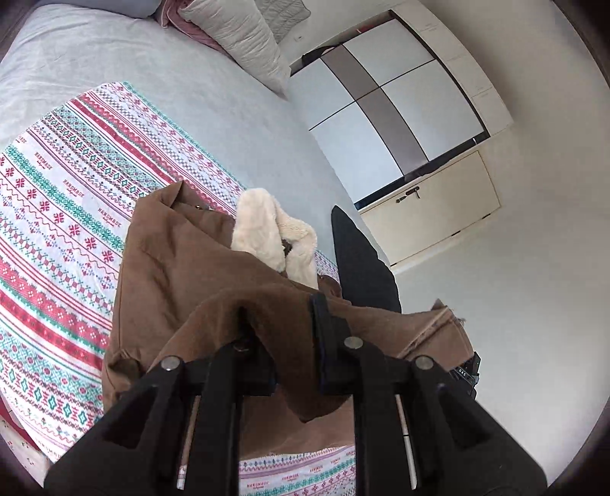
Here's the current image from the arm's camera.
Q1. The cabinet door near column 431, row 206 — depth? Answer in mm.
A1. 2508

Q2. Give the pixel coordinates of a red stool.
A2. Not visible

